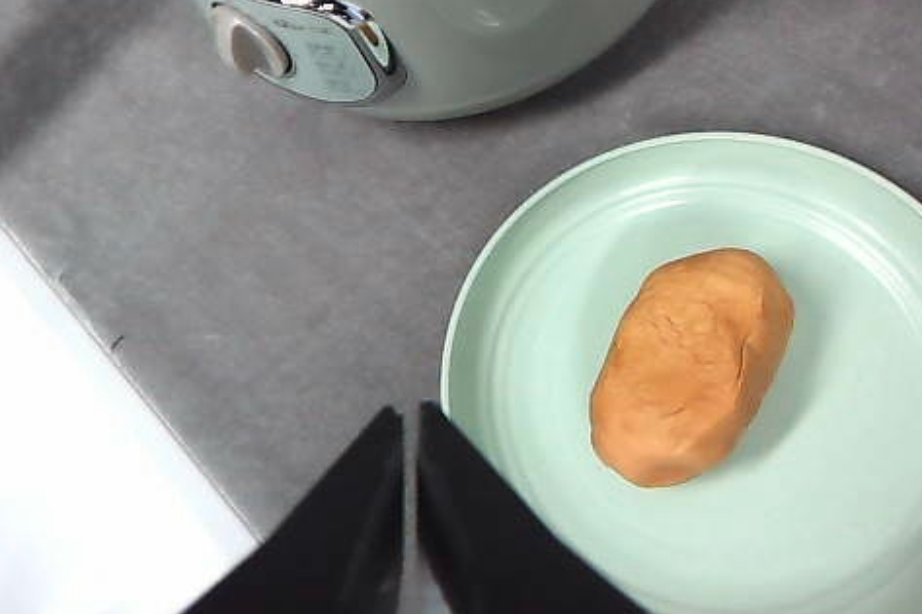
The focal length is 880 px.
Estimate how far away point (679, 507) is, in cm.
32.5
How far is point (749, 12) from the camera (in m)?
0.405
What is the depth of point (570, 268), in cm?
37.1
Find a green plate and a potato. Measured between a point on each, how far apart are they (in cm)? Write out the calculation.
Green plate: pixel (854, 513), depth ≈ 30.8 cm
Potato: pixel (698, 344), depth ≈ 30.1 cm
Gap in the image plane ≈ 8.2 cm
Depth gap = 30.8 - 30.1 = 0.7 cm
Distance = √(gap in the image plane² + depth gap²) = √(8.2² + 0.7²) = 8.2 cm
